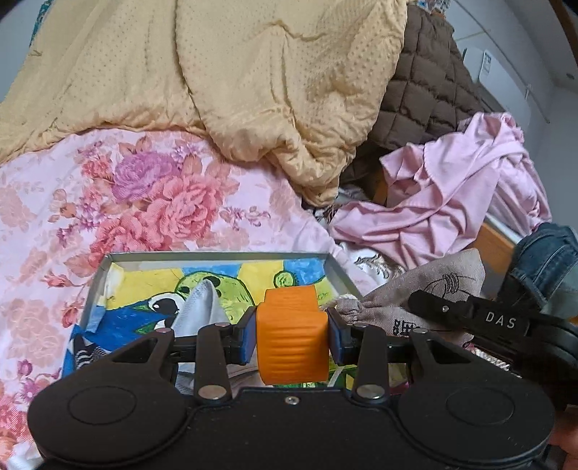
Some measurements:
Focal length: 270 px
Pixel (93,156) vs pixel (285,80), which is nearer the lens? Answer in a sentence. The nearer to the camera, of pixel (93,156) and pixel (285,80), is pixel (93,156).
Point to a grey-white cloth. (202,307)
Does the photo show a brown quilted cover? yes
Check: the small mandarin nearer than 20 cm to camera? I can't answer that: there isn't a small mandarin in the photo.
